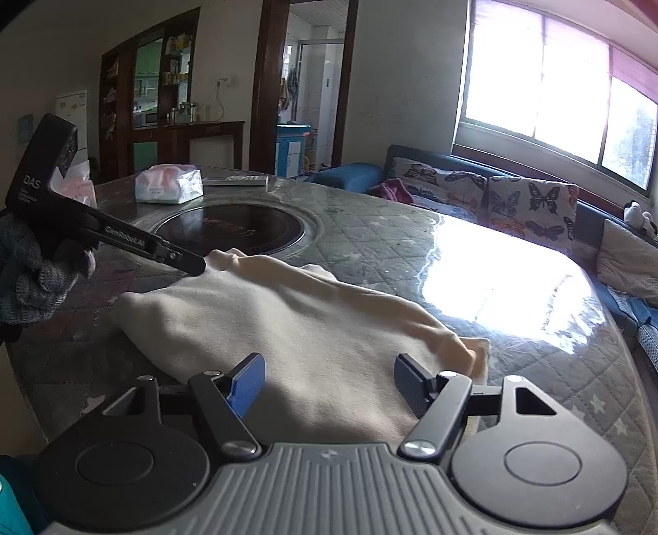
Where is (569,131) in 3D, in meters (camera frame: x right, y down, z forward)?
(2.074, -1.324, 1.746)

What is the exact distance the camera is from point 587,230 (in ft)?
4.55

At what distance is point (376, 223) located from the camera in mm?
502

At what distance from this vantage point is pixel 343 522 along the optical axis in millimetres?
41

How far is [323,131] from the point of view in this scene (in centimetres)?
382.2

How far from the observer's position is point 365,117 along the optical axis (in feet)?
6.21

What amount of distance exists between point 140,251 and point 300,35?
437.7cm

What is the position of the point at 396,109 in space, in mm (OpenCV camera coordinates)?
(456, -1195, 1788)

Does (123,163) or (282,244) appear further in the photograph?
(123,163)

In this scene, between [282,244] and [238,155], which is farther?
[238,155]

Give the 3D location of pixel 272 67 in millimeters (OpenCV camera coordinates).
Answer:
(-473, -1823, 2048)

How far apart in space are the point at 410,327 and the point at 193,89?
3143 millimetres

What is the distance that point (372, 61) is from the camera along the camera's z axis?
1676 millimetres

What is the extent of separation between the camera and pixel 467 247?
457 mm

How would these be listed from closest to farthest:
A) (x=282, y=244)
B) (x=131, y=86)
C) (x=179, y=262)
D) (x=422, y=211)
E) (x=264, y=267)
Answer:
(x=179, y=262)
(x=264, y=267)
(x=282, y=244)
(x=422, y=211)
(x=131, y=86)

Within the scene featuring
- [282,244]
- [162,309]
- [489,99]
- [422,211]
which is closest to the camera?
[162,309]

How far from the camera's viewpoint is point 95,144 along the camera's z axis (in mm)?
3128

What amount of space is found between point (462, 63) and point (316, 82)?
2.71 m

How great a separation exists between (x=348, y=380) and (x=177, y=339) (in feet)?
0.39

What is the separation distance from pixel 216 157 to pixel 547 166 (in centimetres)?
289.5

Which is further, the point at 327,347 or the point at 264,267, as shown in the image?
the point at 264,267

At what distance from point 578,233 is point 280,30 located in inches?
107.72

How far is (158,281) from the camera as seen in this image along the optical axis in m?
0.29
